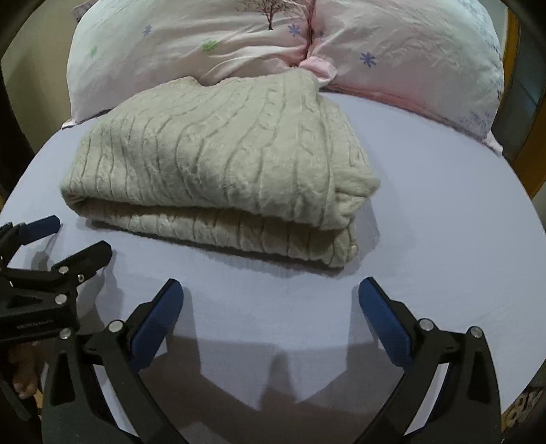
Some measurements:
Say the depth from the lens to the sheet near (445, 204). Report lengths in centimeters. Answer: 14.8cm.
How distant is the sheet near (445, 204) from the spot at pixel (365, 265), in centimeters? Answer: 11.5cm.
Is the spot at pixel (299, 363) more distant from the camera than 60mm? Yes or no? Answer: Yes.
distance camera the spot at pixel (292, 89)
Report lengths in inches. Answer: 5.2in.
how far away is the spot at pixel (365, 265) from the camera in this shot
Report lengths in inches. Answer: 4.7in.
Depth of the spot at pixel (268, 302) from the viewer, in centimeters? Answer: 10.8cm.
